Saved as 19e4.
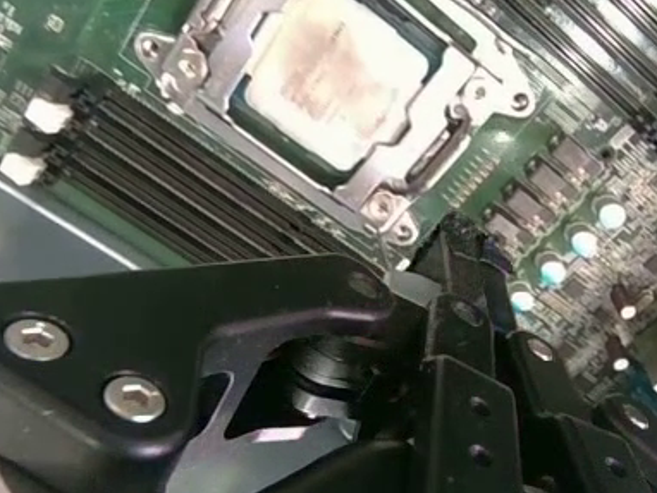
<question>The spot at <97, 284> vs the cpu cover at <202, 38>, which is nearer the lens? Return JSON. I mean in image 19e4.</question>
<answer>{"estimate": "spot at <97, 284>"}</answer>
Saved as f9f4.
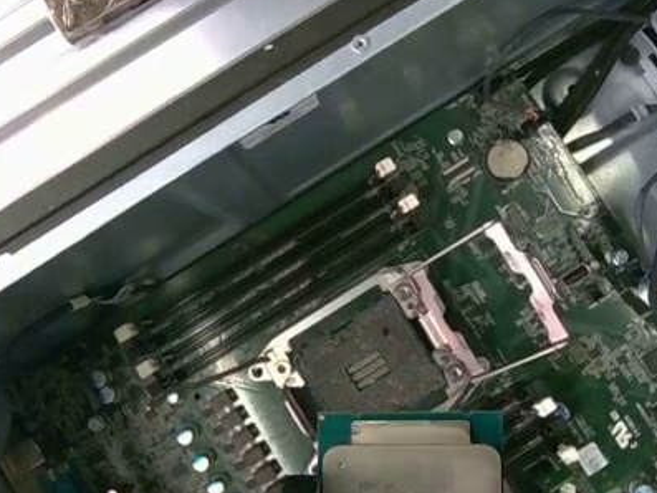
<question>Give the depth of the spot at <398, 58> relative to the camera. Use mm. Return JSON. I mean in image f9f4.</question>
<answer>{"estimate_mm": 218}</answer>
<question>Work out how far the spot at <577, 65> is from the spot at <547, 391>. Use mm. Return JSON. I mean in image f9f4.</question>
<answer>{"estimate_mm": 171}</answer>
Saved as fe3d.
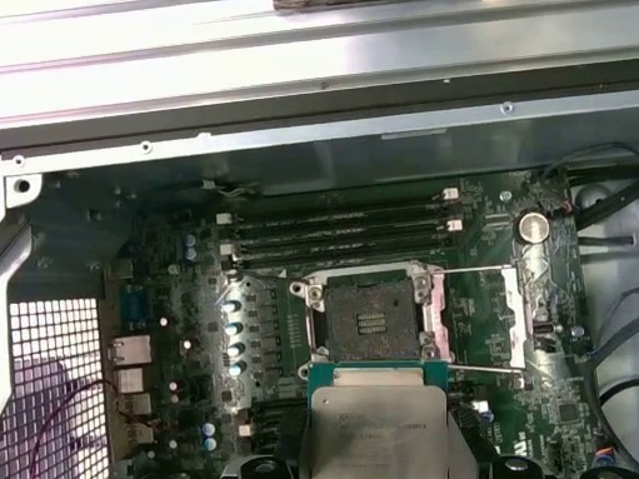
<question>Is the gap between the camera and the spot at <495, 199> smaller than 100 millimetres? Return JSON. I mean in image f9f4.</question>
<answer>{"estimate": false}</answer>
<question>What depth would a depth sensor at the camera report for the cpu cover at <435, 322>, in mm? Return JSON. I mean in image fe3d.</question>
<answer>{"estimate_mm": 315}</answer>
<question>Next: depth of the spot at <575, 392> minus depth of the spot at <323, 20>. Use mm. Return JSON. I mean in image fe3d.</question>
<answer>{"estimate_mm": -59}</answer>
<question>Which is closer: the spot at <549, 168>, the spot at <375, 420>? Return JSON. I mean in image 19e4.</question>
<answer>{"estimate": "spot at <375, 420>"}</answer>
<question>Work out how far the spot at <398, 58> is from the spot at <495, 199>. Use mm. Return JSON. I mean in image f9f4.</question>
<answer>{"estimate_mm": 127}</answer>
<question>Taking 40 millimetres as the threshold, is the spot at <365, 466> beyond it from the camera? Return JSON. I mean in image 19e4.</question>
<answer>{"estimate": true}</answer>
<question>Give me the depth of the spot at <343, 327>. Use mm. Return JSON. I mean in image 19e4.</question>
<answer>{"estimate_mm": 104}</answer>
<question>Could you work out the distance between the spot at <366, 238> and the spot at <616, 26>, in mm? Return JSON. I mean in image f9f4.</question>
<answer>{"estimate_mm": 170}</answer>
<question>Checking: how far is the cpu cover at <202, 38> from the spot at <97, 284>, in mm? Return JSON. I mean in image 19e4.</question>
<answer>{"estimate_mm": 133}</answer>
